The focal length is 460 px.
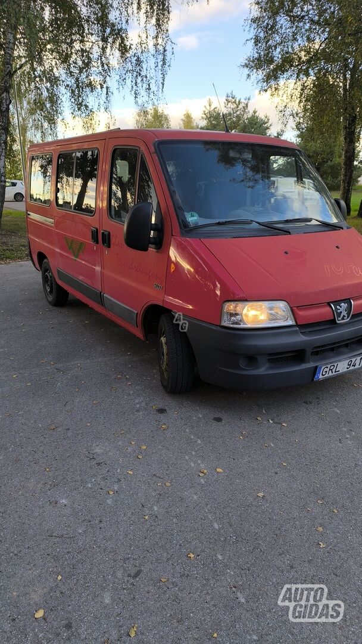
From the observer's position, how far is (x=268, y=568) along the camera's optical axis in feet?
7.40

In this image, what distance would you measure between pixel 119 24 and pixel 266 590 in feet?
46.3

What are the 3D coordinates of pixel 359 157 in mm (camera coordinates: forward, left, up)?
(30516, -11819, 10871)

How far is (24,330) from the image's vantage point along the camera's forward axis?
5918 mm

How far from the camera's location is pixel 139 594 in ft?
6.93

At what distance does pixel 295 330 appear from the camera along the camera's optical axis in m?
3.35

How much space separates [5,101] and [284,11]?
8990 millimetres

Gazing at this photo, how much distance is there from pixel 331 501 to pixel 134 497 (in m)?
1.17

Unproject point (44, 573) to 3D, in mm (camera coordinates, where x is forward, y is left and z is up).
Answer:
(2225, 660, -1215)

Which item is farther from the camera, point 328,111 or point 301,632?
point 328,111

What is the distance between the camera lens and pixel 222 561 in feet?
7.54

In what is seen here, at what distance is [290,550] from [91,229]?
371 centimetres

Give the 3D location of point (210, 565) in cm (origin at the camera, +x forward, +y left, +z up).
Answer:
(227, -15, -120)

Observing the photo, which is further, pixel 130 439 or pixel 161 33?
pixel 161 33

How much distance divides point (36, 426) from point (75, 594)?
5.47ft

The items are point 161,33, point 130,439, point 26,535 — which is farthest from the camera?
point 161,33

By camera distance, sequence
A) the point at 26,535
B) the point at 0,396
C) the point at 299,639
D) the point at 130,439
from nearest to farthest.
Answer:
the point at 299,639, the point at 26,535, the point at 130,439, the point at 0,396

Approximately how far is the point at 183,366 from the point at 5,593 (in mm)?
2108

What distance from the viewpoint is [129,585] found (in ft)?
7.06

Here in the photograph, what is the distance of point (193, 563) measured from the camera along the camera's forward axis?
7.48 feet

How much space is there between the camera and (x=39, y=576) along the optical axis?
2.21 m

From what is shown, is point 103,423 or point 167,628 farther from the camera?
point 103,423

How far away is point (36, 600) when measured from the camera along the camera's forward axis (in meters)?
2.08
